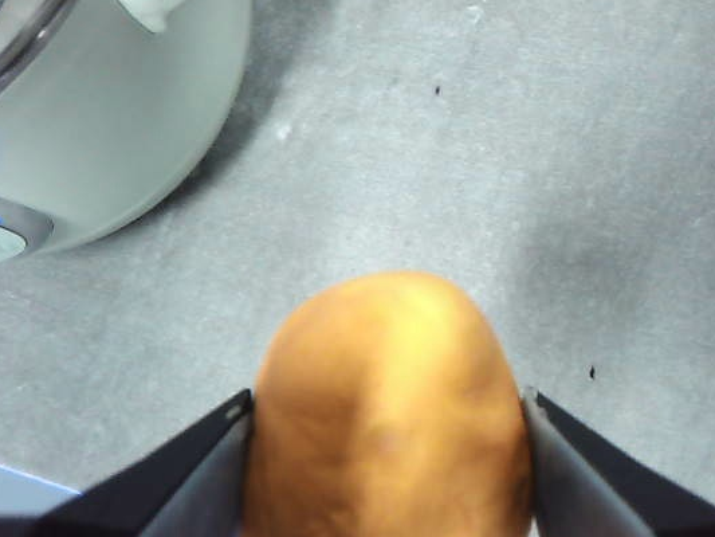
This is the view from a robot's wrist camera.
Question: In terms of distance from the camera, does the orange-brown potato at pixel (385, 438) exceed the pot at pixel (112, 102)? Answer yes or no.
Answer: no

